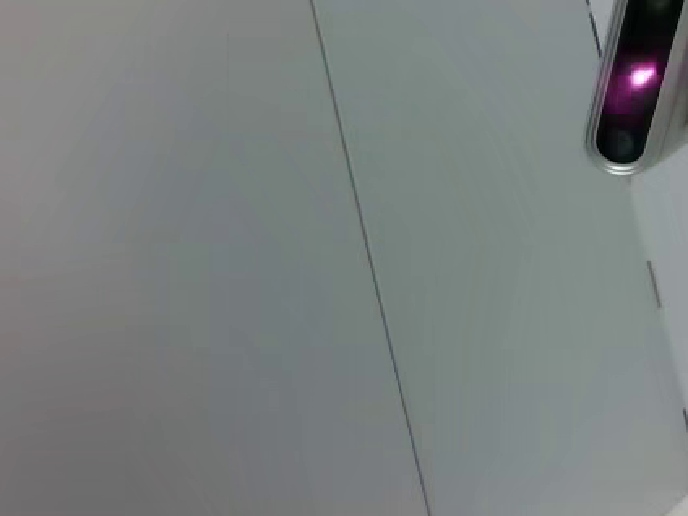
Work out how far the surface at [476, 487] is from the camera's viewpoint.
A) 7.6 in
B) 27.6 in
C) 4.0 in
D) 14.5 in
B)
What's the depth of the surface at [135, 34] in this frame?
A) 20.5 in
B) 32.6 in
A)
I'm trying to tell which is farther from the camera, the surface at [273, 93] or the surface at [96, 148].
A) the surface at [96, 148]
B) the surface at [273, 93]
B)
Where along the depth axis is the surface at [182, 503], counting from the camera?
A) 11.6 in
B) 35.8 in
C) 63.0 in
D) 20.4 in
D)
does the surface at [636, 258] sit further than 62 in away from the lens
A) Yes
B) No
B)
